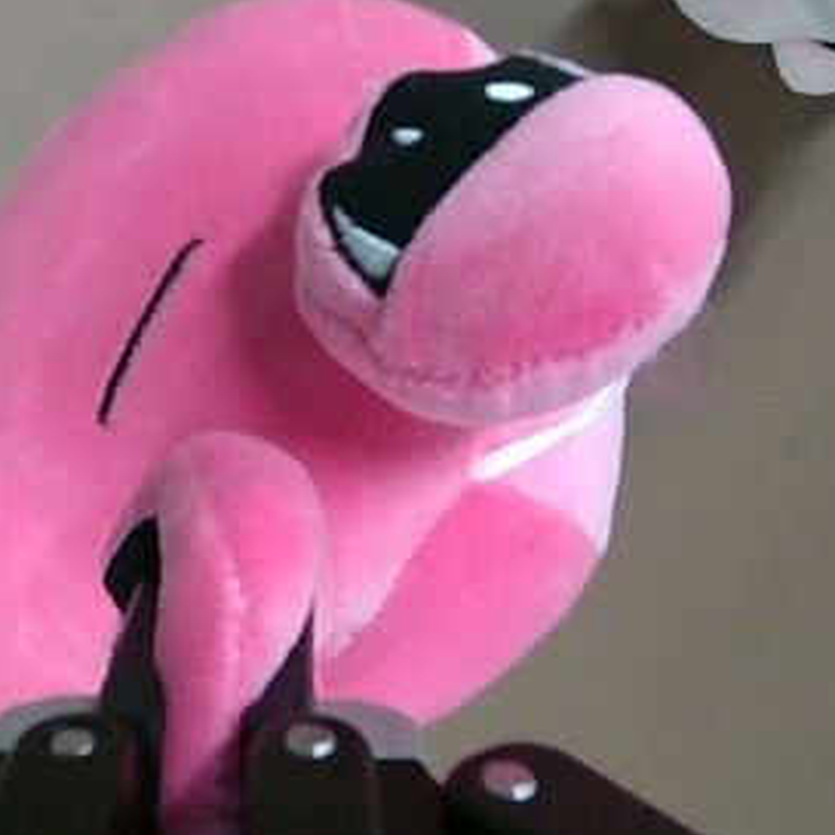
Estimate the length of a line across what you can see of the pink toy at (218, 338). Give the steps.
Real size ≈ 12.5 cm
Endpoints: (32, 163), (537, 638)
Size in pixels = sqrt((537 - 32)^2 + (638 - 163)^2) = 693 px
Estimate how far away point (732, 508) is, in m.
0.536
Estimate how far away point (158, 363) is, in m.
0.187
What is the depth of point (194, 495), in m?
0.150
